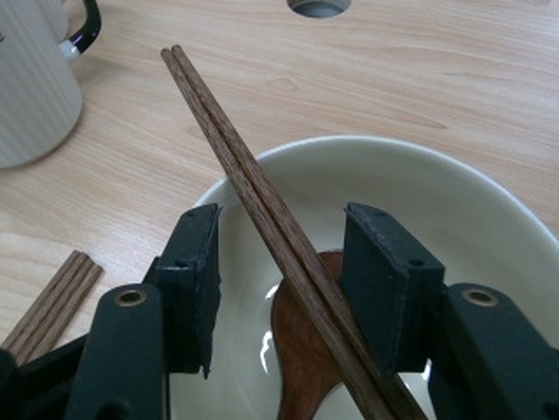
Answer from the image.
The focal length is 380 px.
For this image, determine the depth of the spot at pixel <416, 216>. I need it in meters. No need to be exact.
That's 0.15 meters.

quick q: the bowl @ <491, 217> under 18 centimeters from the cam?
Yes.

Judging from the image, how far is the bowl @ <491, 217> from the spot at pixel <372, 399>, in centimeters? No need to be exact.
It's about 8 centimeters.

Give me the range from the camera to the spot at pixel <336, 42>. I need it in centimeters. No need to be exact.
The spot at pixel <336, 42> sits about 27 centimeters away.

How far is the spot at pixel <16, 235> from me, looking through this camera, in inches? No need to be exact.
It's roughly 8 inches from the lens.

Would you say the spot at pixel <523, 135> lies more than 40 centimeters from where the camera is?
No.

